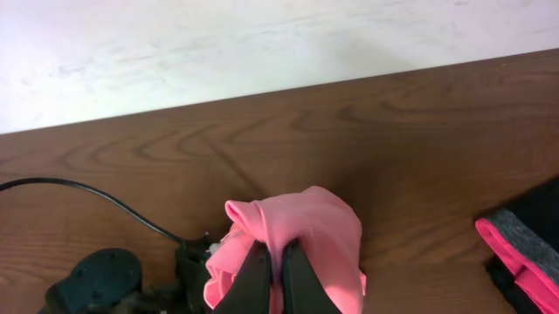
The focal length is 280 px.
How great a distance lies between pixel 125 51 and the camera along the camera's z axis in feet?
1.640

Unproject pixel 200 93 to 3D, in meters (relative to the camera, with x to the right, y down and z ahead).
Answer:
(-0.161, -0.131, 0.597)

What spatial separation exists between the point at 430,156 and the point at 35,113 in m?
0.842

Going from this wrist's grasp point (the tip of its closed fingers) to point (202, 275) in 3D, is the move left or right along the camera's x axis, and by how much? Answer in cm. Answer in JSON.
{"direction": "left", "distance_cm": 7.9}

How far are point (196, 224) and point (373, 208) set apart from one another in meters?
0.295

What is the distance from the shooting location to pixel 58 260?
20.18 inches

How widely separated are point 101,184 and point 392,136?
1.876 feet

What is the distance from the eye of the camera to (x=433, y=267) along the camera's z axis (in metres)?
0.384

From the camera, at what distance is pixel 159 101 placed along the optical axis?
619 millimetres

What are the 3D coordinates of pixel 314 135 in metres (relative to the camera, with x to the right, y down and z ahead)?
(0.068, -0.037, 0.522)

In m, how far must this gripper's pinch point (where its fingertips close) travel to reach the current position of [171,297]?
0.283

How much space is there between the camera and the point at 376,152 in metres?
0.481

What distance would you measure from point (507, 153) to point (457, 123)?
0.084 m

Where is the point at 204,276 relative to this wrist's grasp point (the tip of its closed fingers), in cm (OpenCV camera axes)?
(-7.5, 9.1, 19.9)

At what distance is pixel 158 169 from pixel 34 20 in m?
0.309

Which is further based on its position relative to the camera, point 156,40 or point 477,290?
point 156,40

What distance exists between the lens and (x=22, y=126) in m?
0.699

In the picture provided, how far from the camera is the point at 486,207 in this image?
0.405 meters

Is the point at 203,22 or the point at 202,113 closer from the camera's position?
the point at 203,22

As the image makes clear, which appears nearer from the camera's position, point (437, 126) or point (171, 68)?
point (437, 126)

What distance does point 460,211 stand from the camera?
41.0 centimetres

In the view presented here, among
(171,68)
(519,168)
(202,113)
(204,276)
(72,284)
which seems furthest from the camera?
(202,113)

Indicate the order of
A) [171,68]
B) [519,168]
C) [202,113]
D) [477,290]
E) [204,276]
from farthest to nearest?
[202,113] → [171,68] → [519,168] → [477,290] → [204,276]

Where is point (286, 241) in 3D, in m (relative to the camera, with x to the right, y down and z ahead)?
(0.003, 0.027, 0.088)

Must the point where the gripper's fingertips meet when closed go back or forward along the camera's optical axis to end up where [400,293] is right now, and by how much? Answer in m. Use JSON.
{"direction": "forward", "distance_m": 0.283}

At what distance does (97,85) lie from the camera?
1.888 feet

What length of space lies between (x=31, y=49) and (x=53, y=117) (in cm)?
21.7
